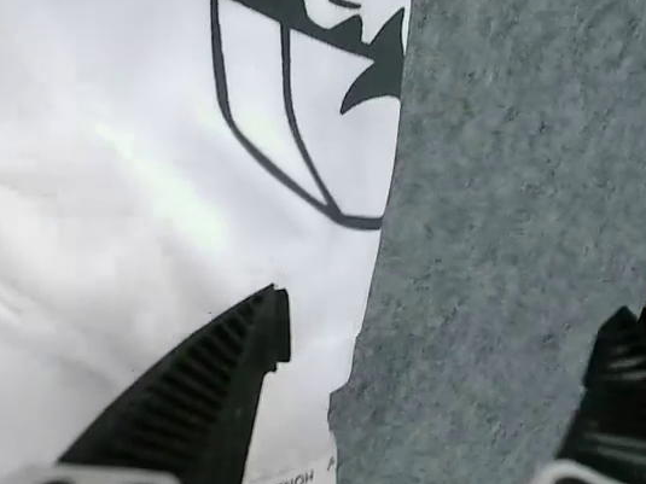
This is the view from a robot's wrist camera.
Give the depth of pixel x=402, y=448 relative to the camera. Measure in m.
The camera is 0.26 m from pixel x=402, y=448.

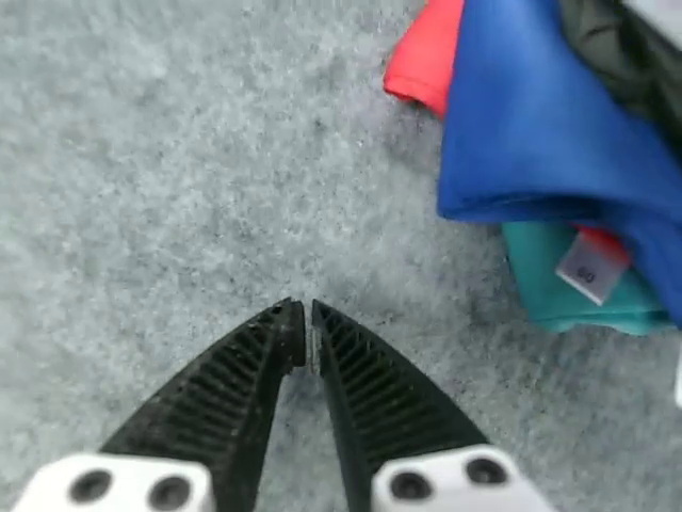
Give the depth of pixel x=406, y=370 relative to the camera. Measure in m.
The camera is 0.10 m from pixel x=406, y=370.

